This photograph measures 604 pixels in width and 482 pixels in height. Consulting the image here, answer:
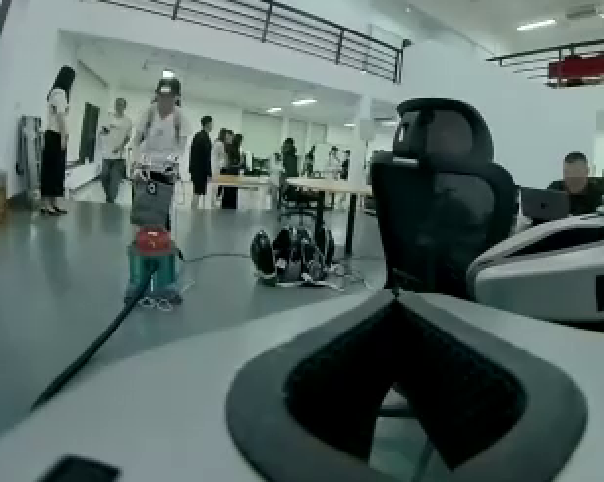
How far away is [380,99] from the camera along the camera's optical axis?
18.933ft

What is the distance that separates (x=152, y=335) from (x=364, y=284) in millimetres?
1638

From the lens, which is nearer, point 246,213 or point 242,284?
point 242,284

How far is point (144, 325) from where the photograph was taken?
1.848 metres

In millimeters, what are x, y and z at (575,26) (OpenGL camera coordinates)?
(7491, 5672, -4444)

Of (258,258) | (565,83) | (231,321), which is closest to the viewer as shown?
(231,321)

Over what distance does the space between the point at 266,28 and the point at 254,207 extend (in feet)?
11.005

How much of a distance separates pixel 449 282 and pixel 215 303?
1.798 metres

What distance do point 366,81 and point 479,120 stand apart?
5.867 metres

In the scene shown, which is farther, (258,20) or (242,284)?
(258,20)

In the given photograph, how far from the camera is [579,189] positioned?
4.989ft

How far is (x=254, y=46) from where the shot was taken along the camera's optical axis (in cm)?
457.5

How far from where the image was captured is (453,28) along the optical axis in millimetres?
6002

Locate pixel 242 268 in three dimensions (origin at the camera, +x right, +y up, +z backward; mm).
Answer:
(-536, -256, -2878)

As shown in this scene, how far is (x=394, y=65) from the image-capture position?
579.7 centimetres

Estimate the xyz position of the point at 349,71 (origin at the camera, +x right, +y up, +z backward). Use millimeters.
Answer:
(828, 3405, -5335)

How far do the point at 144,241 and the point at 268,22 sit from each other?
4.550m

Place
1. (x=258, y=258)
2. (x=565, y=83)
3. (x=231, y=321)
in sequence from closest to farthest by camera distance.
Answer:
(x=231, y=321)
(x=258, y=258)
(x=565, y=83)

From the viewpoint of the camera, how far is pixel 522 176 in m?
3.416

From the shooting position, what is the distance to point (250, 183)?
5471 mm

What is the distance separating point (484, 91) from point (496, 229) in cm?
470.0

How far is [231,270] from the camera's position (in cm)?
281.3
